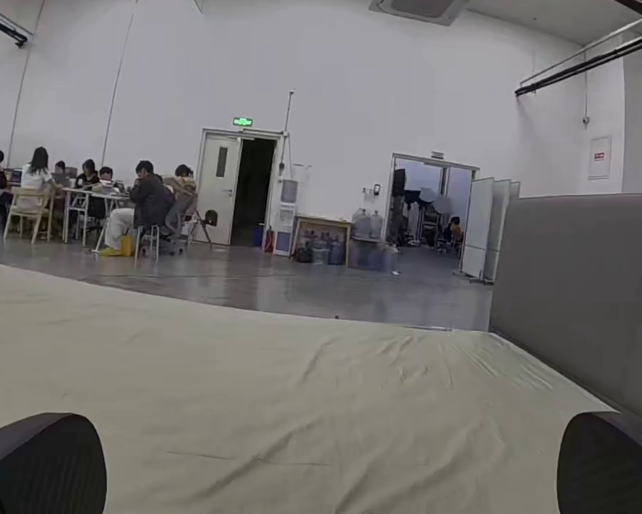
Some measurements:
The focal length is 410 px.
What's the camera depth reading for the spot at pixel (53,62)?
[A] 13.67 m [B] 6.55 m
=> B
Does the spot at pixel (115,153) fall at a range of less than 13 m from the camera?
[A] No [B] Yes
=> B
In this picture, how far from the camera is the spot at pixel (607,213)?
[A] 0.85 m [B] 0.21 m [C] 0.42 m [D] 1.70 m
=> A
